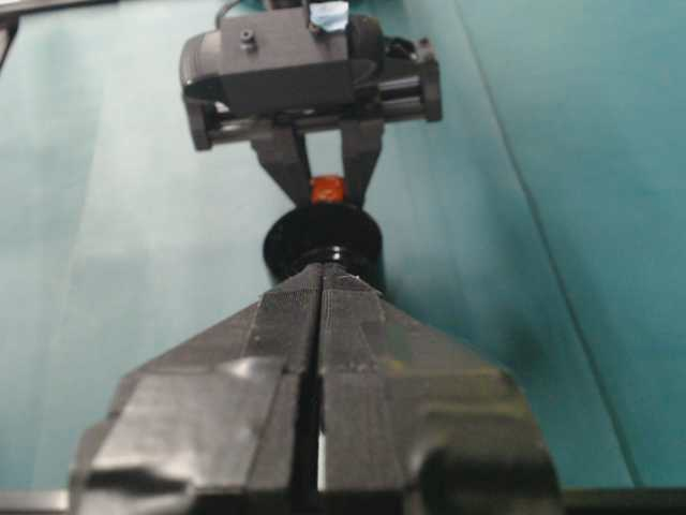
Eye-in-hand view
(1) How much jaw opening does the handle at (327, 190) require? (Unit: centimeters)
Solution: 2.2 cm
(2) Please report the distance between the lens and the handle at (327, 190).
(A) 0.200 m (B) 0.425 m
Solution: B
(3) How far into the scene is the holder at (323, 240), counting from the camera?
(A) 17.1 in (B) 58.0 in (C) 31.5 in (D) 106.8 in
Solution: A
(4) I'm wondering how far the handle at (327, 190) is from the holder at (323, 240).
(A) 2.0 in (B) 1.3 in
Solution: B
